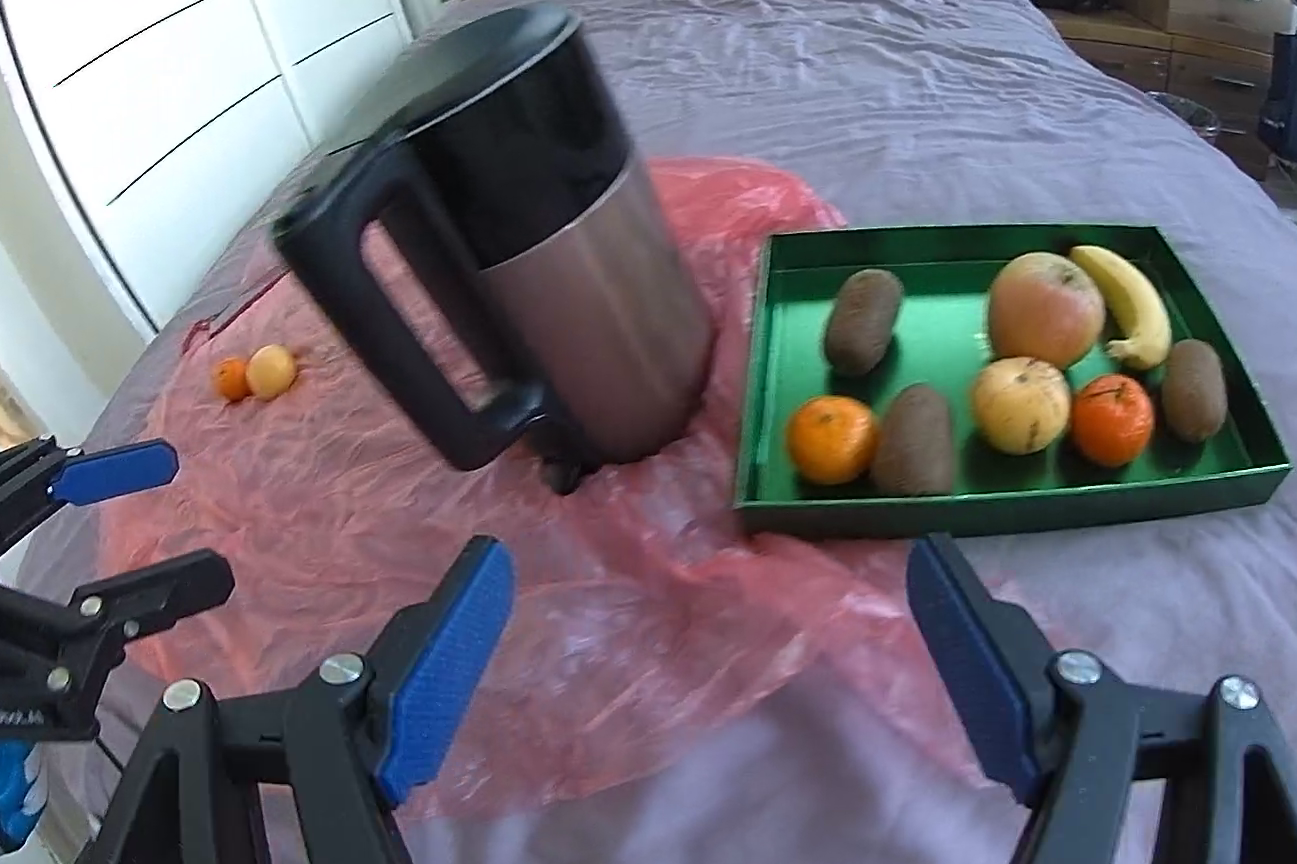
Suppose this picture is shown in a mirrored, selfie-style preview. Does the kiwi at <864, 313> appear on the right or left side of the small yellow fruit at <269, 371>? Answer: left
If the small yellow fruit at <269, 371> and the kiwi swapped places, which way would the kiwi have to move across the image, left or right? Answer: left
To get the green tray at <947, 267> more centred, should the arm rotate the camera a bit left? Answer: no
